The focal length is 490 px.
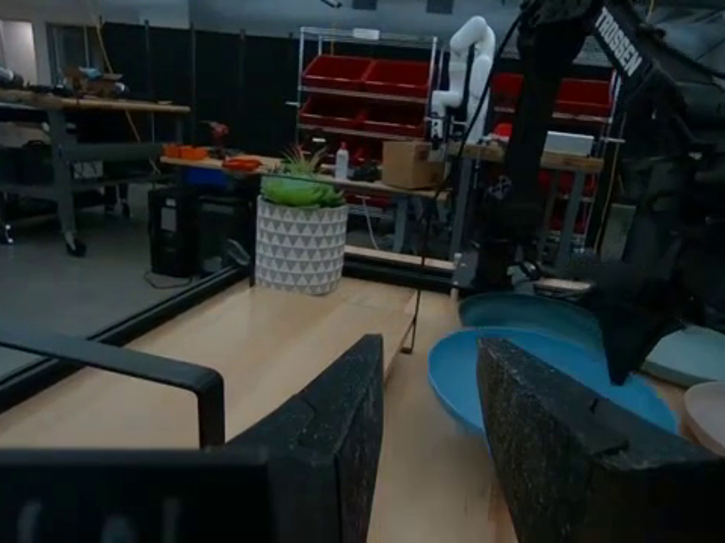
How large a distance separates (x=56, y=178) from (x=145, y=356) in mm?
4070

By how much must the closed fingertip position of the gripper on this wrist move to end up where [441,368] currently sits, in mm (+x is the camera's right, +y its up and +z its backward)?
(50, -62, -301)

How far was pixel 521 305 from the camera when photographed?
652 millimetres

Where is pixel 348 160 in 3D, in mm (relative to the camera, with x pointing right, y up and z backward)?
(-92, 755, -3353)

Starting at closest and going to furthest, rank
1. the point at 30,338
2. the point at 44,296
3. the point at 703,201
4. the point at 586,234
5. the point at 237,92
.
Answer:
the point at 30,338 < the point at 703,201 < the point at 44,296 < the point at 586,234 < the point at 237,92

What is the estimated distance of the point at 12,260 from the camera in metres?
3.32

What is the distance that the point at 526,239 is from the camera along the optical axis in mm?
710

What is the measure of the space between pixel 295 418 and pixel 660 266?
41.8 centimetres

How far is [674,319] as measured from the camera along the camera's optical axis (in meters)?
0.40

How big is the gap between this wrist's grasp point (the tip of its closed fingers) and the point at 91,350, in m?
0.10

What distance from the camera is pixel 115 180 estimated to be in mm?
3857

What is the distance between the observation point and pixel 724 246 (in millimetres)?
364

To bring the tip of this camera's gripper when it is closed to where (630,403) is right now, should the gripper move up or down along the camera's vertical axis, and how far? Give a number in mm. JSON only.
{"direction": "down", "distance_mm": 93}

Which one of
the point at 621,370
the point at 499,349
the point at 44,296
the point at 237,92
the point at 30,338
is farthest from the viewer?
the point at 237,92

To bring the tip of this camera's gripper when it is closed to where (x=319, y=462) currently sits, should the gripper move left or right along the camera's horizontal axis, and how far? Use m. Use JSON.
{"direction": "left", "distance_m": 0.022}

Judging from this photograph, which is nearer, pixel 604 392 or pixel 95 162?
pixel 604 392

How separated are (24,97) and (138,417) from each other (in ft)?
12.57

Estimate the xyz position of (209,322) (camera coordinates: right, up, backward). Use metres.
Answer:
(-0.178, -0.059, -0.583)

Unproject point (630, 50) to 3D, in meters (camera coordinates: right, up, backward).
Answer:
(0.258, 0.213, -0.452)

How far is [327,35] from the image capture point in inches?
169.17

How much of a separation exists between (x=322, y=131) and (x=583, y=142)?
2.21m

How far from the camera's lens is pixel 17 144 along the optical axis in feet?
12.25

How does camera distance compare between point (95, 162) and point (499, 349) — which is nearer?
point (499, 349)

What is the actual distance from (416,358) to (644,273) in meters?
0.25

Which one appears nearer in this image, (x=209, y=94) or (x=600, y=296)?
(x=600, y=296)

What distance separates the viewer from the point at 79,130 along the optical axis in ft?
12.54

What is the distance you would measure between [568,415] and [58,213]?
4498 millimetres
